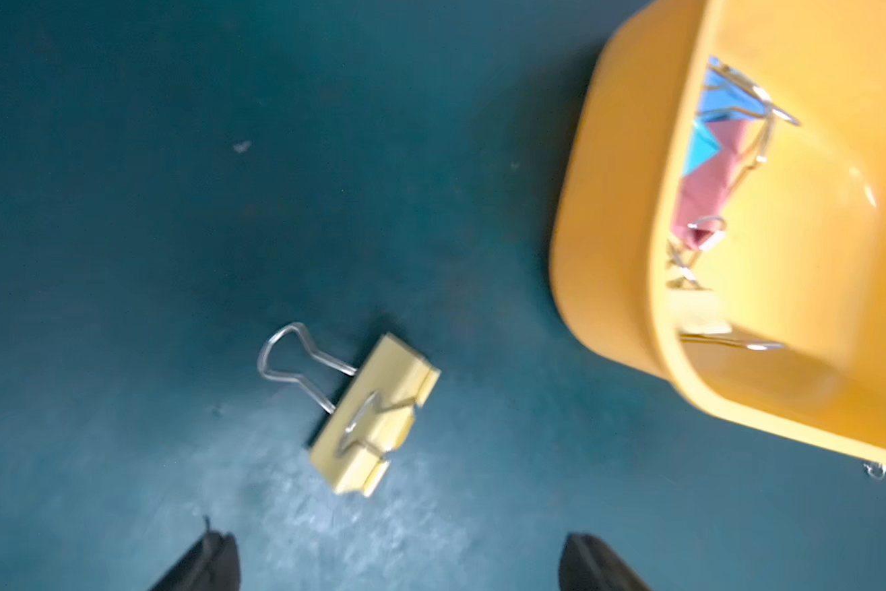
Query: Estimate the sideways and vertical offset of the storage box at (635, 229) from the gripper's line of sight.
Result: 7.1 cm to the right, 4.5 cm up
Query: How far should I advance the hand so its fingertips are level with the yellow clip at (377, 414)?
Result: approx. 6.3 cm
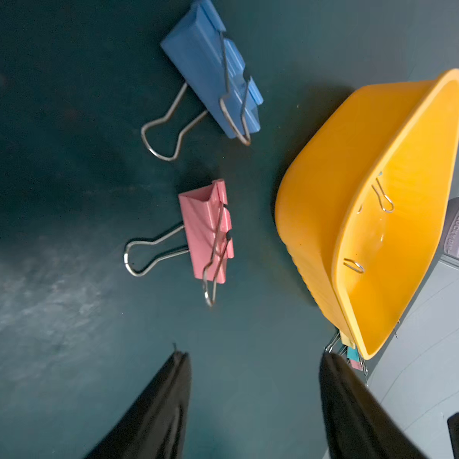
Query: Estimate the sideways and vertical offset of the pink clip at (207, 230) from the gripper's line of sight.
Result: 2.6 cm to the left, 2.3 cm up
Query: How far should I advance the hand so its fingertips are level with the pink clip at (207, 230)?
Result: approx. 5.8 cm
